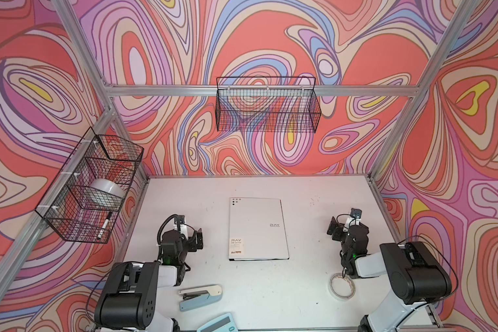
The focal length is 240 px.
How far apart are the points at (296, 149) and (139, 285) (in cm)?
93.2
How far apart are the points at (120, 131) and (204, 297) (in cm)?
77.9
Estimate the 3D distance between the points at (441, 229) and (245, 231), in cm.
70.8
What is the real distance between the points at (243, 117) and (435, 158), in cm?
74.6
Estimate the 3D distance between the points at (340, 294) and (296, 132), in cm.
70.5
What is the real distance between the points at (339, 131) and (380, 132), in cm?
19.6
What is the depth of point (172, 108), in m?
0.99
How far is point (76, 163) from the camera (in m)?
0.74
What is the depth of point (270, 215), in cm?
107.0
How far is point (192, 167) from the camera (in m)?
1.24
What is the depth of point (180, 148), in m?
1.15
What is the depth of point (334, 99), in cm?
98.7
